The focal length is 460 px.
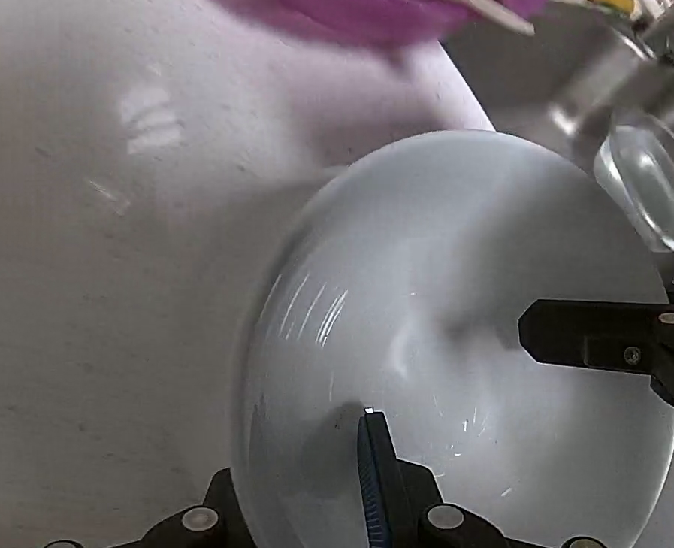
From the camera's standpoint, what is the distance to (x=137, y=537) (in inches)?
6.45

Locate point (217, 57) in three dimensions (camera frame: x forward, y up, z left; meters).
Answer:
(0.264, 0.139, 0.074)

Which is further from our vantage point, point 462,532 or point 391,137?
point 391,137

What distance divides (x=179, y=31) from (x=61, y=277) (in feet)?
0.589

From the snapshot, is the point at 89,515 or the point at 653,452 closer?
the point at 653,452

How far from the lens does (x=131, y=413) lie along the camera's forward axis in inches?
7.20

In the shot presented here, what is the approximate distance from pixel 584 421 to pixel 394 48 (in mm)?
279

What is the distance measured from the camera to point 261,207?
0.771 feet

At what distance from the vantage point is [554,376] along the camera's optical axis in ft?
0.475

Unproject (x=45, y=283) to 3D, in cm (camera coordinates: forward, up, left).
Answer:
(19.1, -0.2, 14.0)

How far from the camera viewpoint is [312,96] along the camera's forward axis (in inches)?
10.67

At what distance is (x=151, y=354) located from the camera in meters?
0.194

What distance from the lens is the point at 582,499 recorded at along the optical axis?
126 millimetres

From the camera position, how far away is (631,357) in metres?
0.121

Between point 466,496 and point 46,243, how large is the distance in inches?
8.53

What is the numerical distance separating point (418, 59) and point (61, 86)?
245 mm

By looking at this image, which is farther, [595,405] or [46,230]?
[46,230]

